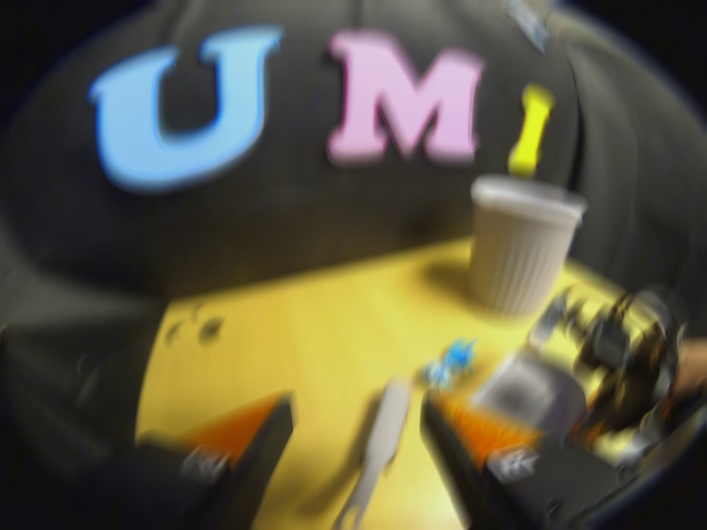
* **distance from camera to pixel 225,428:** 0.090 m.
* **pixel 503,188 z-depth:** 0.406 m.
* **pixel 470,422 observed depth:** 0.095 m.
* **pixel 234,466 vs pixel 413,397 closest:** Pixel 234,466.
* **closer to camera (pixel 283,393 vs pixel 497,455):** Pixel 497,455.
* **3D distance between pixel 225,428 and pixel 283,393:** 0.260 m.
